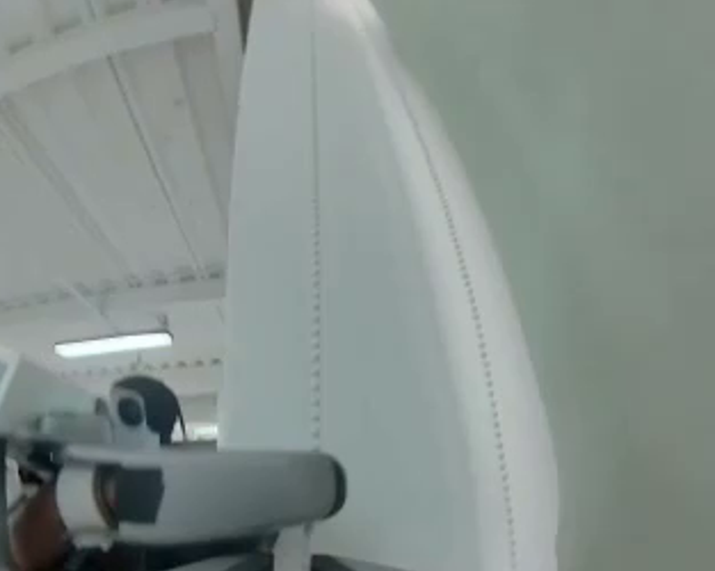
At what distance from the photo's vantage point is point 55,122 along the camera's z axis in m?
1.366

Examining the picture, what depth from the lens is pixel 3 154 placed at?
1.355 m

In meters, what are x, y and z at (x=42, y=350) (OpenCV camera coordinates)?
(-3.391, 0.483, 2.778)

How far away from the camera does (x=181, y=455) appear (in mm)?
88

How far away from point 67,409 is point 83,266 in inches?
114.66

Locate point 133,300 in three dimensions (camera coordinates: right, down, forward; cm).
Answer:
(-187.3, 3.3, 258.0)

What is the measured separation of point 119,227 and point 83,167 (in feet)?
1.714

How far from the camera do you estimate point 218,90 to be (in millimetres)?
1530

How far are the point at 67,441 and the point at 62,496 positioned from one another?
0.075 ft

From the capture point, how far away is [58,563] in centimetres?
7.2

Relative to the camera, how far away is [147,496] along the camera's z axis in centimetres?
7.8

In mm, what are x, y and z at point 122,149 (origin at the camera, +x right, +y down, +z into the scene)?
(-1198, -810, 1629)

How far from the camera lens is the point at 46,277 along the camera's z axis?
7.238 ft

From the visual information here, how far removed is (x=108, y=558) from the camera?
0.090m

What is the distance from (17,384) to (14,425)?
17 mm

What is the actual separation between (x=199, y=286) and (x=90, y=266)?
906 millimetres

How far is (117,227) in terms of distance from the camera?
2051 millimetres
